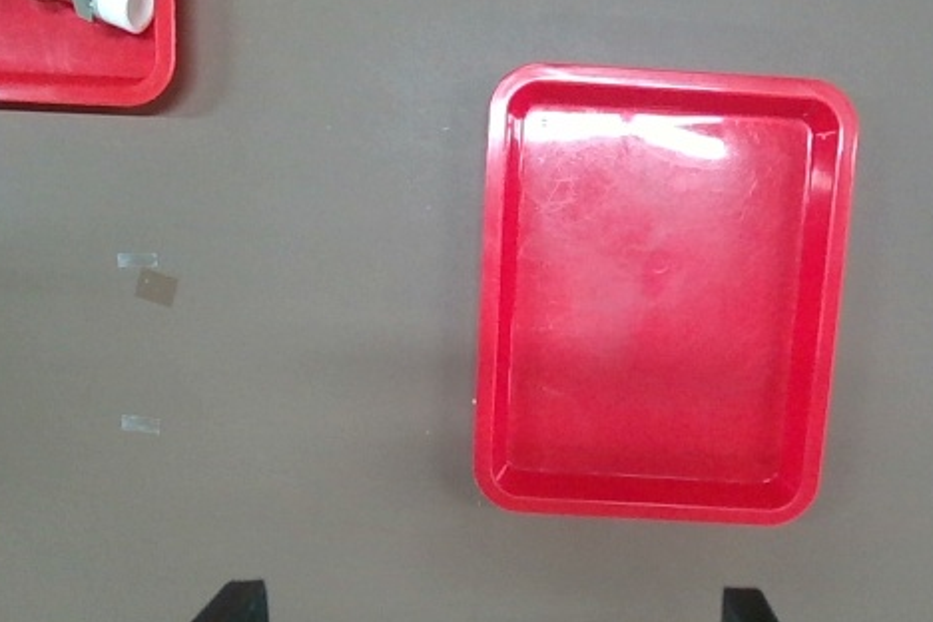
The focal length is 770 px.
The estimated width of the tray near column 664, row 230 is 26 cm.
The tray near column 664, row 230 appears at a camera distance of 58 cm.
